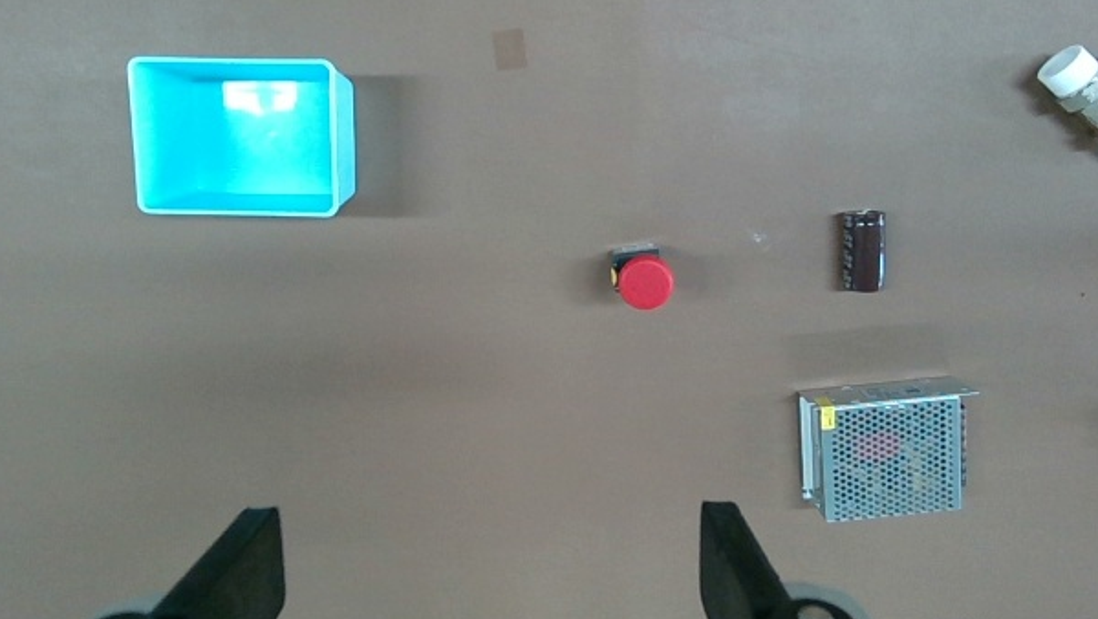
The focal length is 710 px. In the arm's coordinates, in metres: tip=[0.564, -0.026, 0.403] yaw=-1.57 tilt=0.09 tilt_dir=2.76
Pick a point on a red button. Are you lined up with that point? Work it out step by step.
Red button: at (646, 277)
Going straight down, the gripper lands at: (544, 243)
Error right in the image ≈ 0.074 m
Error up in the image ≈ -0.014 m
Image right, in the arm's axes = (cos(yaw), sin(yaw)) = (cos(-1.57), sin(-1.57)) = (0.001, -1.000)
Image up, in the arm's axes = (-sin(yaw), cos(yaw)) = (1.000, 0.001)
Move = error right * image right + error up * image up = 0.074 * (0.001, -1.000) + (-0.014) * (1.000, 0.001) = (-0.014, -0.074) m
Target = tip + move = (0.564, -0.026) + (-0.014, -0.074) = (0.550, -0.100) m
Length of the move = sqrt((-0.014)^2 + (-0.074)^2) = 0.075 m
Lined up (within 0.02 m)? 0.075 >= 0.02, so no
